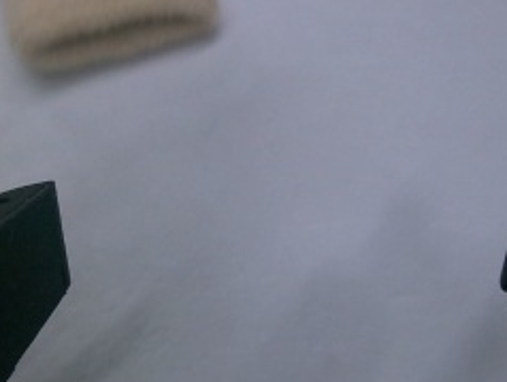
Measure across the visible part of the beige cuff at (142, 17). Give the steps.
Physical size ≈ 7.3 cm
Edge pixels: (3, 17), (218, 17)
Size in the image = 218 − 3 = 215 px
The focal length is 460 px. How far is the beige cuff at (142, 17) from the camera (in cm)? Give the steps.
Depth = focal length × physical size ÷ size in the image = 460 × 7.3 ÷ 215 = 15.6 cm
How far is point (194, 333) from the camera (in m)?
0.12
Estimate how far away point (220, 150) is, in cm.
14.9
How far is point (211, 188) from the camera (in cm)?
14.3
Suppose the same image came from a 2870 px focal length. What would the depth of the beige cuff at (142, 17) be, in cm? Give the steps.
Depth = focal length × physical size ÷ size in the image = 2870 × 7.3 ÷ 215 = 97.4 cm
